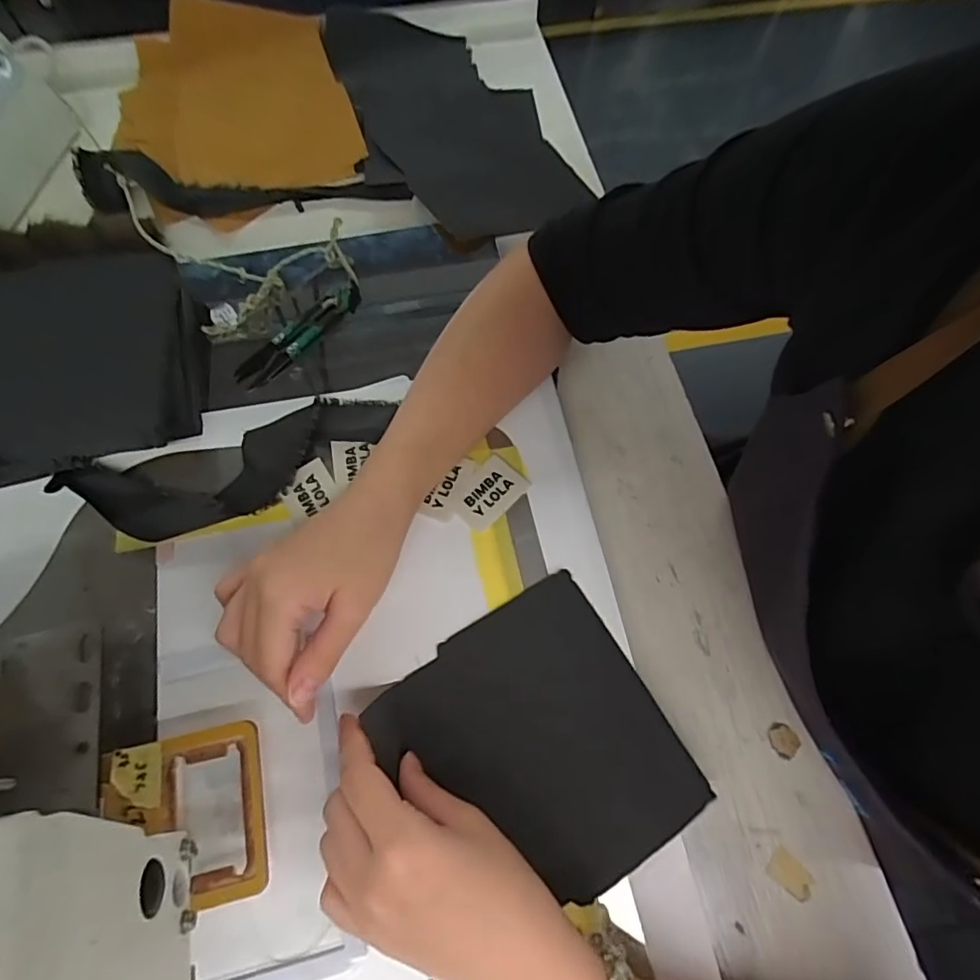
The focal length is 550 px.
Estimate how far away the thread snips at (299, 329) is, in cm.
40.9
